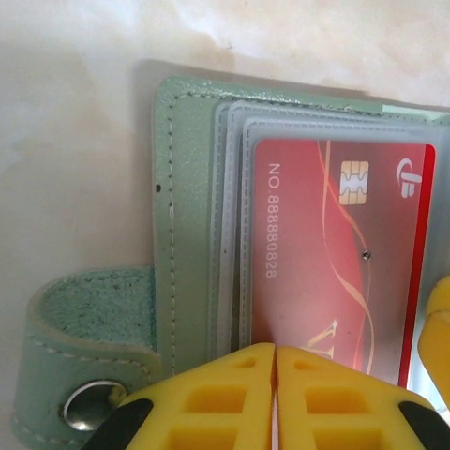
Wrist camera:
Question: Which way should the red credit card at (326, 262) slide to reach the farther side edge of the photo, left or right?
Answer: Left

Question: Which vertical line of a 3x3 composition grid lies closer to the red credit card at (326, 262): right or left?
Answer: Right

